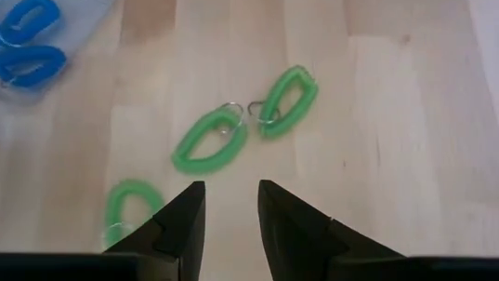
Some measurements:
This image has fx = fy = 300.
Question: What's the biggest dimension of the blue keychain near x=16, y=34 (centimeters)?
Answer: about 5.5 centimeters

Question: Where along the depth axis is the blue keychain near x=16, y=34, counting from the camera (centimeters)?
Answer: about 26.0 centimeters

